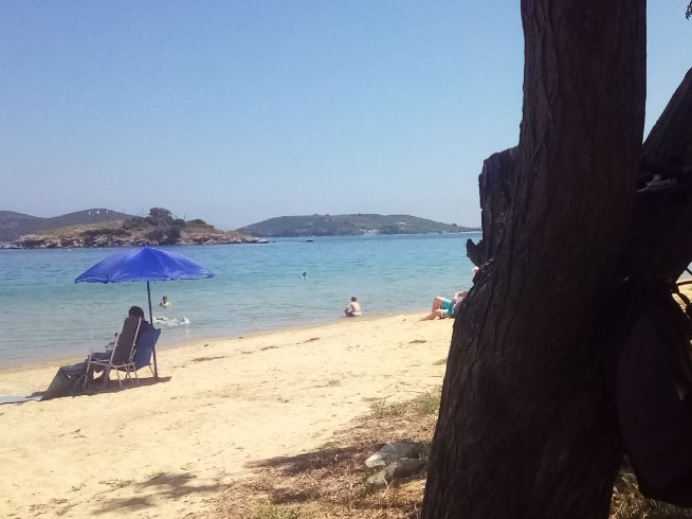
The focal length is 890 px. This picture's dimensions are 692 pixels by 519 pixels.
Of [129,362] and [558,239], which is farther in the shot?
[129,362]

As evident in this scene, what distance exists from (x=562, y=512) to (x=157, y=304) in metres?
33.6

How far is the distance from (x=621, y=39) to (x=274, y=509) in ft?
13.3

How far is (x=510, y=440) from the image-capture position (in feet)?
8.00

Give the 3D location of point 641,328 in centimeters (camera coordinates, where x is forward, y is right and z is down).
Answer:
(223, 76, 18)

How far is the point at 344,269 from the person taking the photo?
63.3m

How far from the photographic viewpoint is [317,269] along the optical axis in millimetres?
63610

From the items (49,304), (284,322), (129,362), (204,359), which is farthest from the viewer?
(49,304)

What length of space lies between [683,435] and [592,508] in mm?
505

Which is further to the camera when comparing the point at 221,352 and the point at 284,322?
the point at 284,322

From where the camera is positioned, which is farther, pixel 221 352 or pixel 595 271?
pixel 221 352

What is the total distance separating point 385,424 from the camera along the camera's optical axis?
8.43m

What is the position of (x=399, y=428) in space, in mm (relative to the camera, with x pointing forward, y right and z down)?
(8035, 489, 1546)

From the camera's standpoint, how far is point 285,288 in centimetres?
4256

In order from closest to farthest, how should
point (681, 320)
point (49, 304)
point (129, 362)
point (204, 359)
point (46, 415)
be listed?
1. point (681, 320)
2. point (46, 415)
3. point (129, 362)
4. point (204, 359)
5. point (49, 304)

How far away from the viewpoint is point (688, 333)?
2290mm

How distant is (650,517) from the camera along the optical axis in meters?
4.26

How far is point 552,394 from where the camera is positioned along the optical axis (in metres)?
2.42

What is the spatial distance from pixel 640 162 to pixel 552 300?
0.47 m

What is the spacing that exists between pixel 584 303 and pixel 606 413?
1.06 feet

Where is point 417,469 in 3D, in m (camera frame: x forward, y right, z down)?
(5.87, 0.48, 1.41)

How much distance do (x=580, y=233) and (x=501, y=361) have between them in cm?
42

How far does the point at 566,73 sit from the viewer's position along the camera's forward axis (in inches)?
94.5
